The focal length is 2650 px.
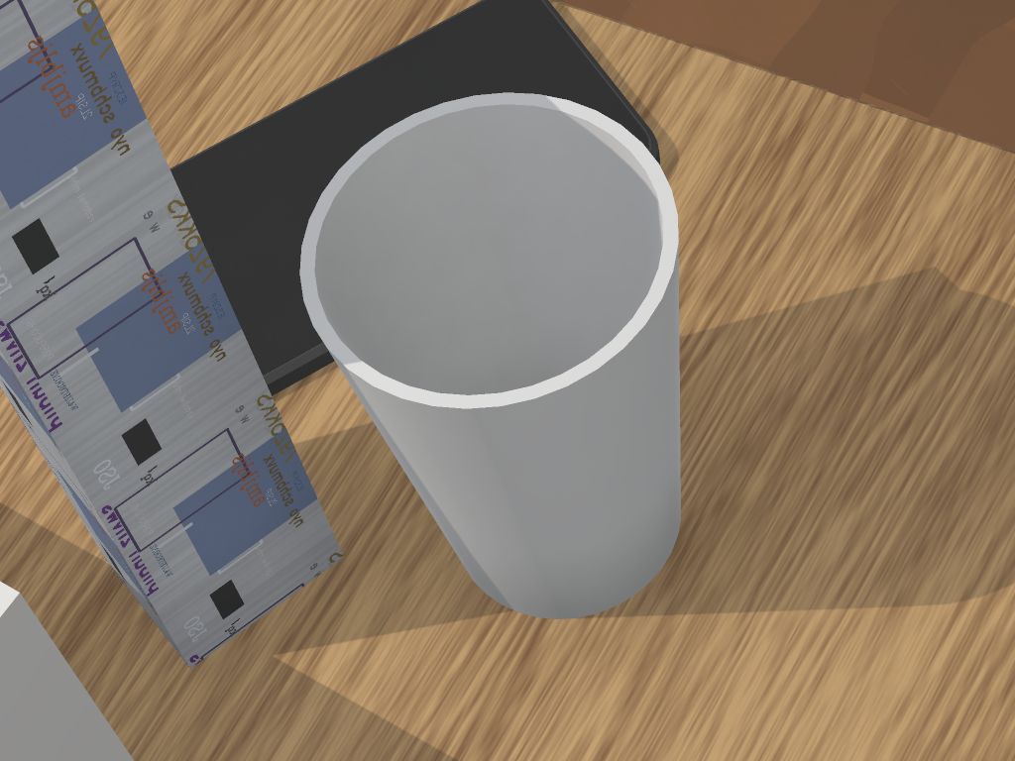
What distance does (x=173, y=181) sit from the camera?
0.490 metres

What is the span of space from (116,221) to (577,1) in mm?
1118

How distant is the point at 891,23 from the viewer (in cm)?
153.5

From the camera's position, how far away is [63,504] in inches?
24.95

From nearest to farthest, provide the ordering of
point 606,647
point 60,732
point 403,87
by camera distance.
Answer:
1. point 60,732
2. point 606,647
3. point 403,87

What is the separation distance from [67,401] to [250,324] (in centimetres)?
13.3

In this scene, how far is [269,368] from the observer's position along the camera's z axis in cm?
63.5

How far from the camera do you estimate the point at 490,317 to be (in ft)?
1.923

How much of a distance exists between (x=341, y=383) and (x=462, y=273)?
77mm

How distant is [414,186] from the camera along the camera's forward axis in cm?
54.8

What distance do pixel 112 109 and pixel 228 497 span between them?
125mm

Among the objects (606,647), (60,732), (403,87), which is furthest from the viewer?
(403,87)

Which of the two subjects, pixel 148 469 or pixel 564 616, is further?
pixel 564 616

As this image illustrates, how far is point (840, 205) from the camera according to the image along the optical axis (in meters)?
0.643

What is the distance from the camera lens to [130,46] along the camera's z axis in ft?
2.324

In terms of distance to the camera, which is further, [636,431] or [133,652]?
[133,652]

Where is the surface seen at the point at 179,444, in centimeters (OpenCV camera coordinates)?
(-6.7, 1.3, 54.5)

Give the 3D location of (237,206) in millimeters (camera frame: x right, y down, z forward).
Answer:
(-67, -43, 663)

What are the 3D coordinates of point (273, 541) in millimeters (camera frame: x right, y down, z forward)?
(-52, 36, 590)

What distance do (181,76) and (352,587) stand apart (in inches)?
6.47

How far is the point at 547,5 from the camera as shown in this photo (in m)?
0.682

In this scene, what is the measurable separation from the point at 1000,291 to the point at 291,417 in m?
0.171
